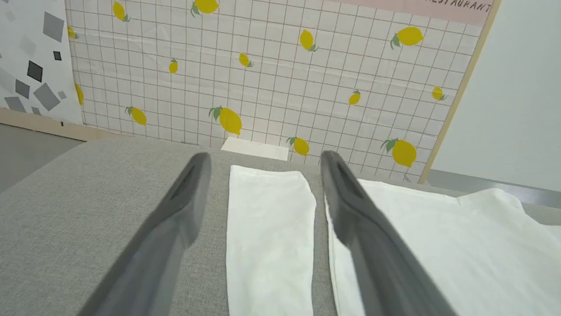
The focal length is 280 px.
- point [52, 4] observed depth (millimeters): 827
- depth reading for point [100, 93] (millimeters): 975
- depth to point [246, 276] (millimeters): 256
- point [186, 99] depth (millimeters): 964
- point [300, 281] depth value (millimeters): 260
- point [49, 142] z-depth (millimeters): 1052
